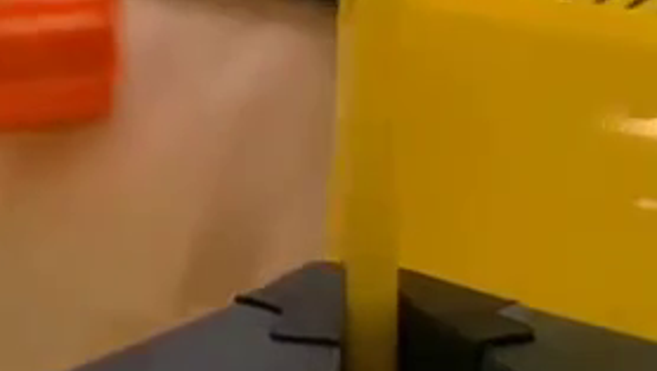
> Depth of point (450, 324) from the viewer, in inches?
Point (450, 324) sits about 3.1 inches away.
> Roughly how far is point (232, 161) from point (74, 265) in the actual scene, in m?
Looks like 0.134 metres.
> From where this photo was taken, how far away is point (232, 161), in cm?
55.1 centimetres.
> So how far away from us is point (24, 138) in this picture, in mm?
542 millimetres.
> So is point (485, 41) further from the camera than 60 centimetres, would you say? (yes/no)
No.
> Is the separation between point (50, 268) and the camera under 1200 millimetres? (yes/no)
Yes.
